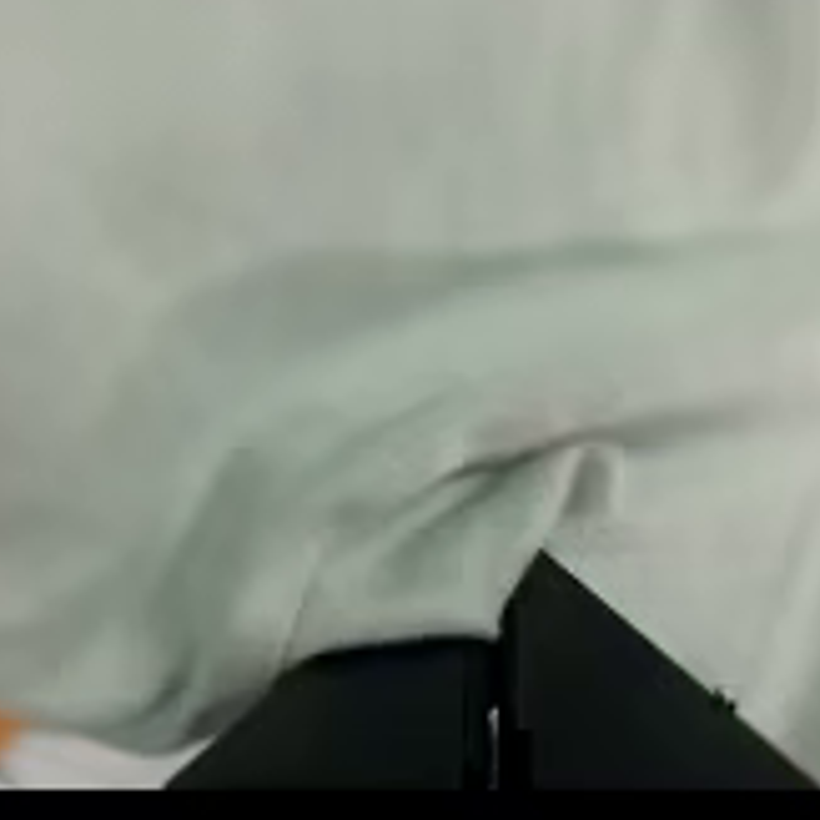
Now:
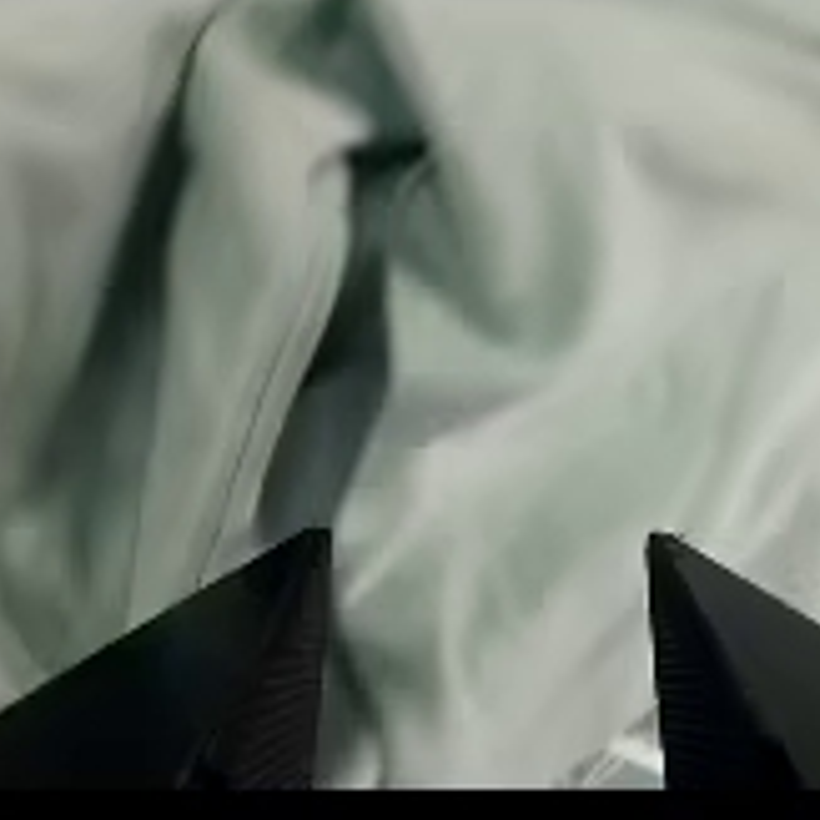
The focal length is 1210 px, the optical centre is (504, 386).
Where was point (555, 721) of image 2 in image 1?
out of view
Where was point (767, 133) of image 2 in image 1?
out of view
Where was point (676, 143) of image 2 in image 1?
out of view
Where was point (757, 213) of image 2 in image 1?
out of view
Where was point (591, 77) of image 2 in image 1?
out of view
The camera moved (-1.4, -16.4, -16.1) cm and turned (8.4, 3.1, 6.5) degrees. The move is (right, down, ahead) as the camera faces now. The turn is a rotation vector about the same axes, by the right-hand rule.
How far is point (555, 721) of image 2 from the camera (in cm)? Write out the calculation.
Same point in image 1: out of view, so can't triangulate
Depth by eye ≈ 27.8 cm
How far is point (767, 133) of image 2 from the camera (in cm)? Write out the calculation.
Same point in image 1: out of view, so can't triangulate
Depth by eye ≈ 25.9 cm
